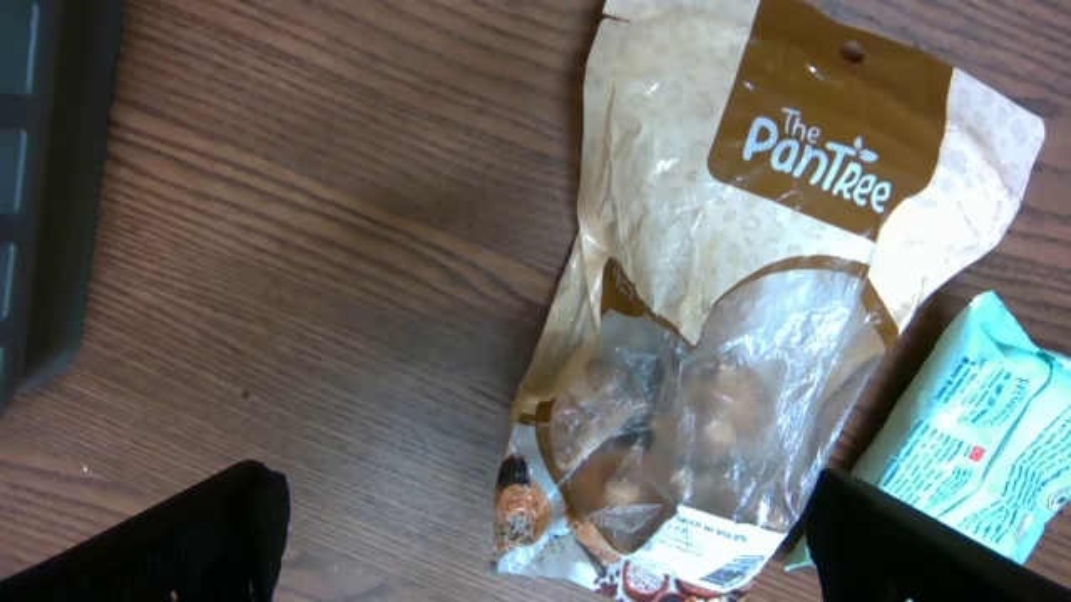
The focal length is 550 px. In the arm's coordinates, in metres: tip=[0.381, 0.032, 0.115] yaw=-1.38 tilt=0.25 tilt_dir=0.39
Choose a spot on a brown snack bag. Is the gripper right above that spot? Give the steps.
Brown snack bag: pixel (809, 161)
Going straight down, the gripper lands at: (549, 330)
Error right in the picture ≈ 0.076 m
Error up in the picture ≈ 0.062 m
Picture right, in the arm's axes = (cos(yaw), sin(yaw)) = (cos(-1.38), sin(-1.38)) = (0.190, -0.982)
Picture up, in the arm's axes = (-sin(yaw), cos(yaw)) = (0.982, 0.190)
Move = error right · picture right + error up · picture up = 0.076 · (0.190, -0.982) + 0.062 · (0.982, 0.190) = (0.075, -0.063) m
Goal = tip + move = (0.381, 0.032) + (0.075, -0.063) = (0.456, -0.031) m
Length of the move = √(0.075² + (-0.063)²) = 0.098 m
Lined up (within 0.02 m)? 0.098 ≥ 0.02, so no
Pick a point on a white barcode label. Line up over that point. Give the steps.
White barcode label: pixel (712, 550)
Going straight down, the gripper lands at: (549, 330)
Error right in the picture ≈ 0.058 m
Error up in the picture ≈ -0.069 m
Picture right, in the arm's axes = (cos(yaw), sin(yaw)) = (cos(-1.38), sin(-1.38)) = (0.190, -0.982)
Picture up, in the arm's axes = (-sin(yaw), cos(yaw)) = (0.982, 0.190)
Move = error right · picture right + error up · picture up = 0.058 · (0.190, -0.982) + (-0.069) · (0.982, 0.190) = (-0.057, -0.070) m
Goal = tip + move = (0.381, 0.032) + (-0.057, -0.070) = (0.324, -0.038) m
Length of the move = √((-0.057)² + (-0.070)²) = 0.090 m
Lined up before moving (within 0.02 m)? 0.090 ≥ 0.02, so no
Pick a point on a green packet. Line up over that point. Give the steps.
Green packet: pixel (968, 454)
Going straight down, the gripper lands at: (549, 330)
Error right in the picture ≈ 0.148 m
Error up in the picture ≈ -0.037 m
Picture right, in the arm's axes = (cos(yaw), sin(yaw)) = (cos(-1.38), sin(-1.38)) = (0.190, -0.982)
Picture up, in the arm's axes = (-sin(yaw), cos(yaw)) = (0.982, 0.190)
Move = error right · picture right + error up · picture up = 0.148 · (0.190, -0.982) + (-0.037) · (0.982, 0.190) = (-0.008, -0.152) m
Goal = tip + move = (0.381, 0.032) + (-0.008, -0.152) = (0.373, -0.120) m
Length of the move = √((-0.008)² + (-0.152)²) = 0.152 m
Lined up before moving (within 0.02 m)? 0.152 ≥ 0.02, so no
